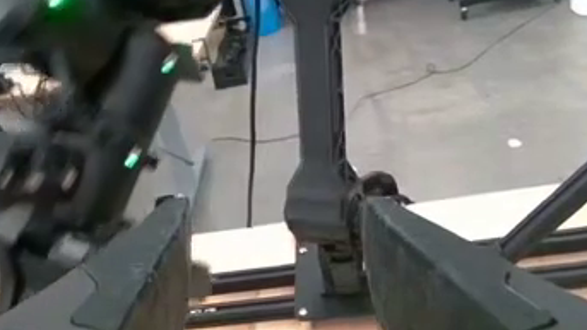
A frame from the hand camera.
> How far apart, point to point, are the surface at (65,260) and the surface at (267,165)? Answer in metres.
2.416 metres.
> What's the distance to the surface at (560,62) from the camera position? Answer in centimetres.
302.4 centimetres.
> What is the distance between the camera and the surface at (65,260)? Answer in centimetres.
27.6 centimetres.
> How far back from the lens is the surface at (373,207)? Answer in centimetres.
10.1 centimetres.
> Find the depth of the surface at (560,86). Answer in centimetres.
281.2 centimetres.
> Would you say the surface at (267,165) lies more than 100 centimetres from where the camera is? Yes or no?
Yes.
